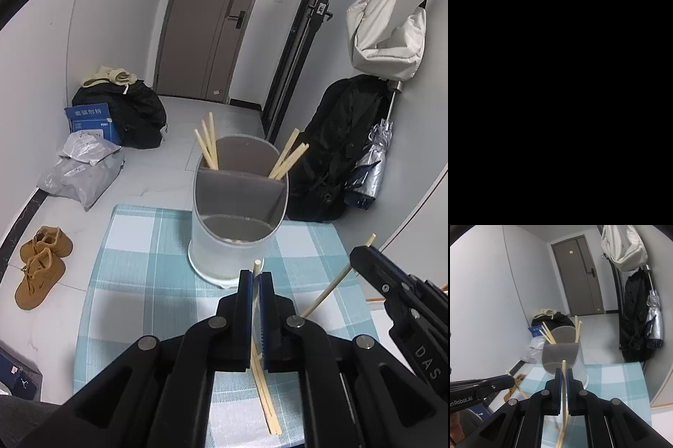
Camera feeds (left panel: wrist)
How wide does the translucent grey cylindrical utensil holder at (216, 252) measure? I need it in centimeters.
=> around 10.5 centimeters
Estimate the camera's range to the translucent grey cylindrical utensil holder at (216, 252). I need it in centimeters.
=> around 25.5 centimeters
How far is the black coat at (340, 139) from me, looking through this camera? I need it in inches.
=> around 18.0 inches
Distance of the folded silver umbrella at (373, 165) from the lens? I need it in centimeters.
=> around 44.2 centimeters
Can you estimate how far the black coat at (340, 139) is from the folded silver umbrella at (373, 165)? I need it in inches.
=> around 3.7 inches
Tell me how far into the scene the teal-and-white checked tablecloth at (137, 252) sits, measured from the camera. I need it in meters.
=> around 0.309 meters
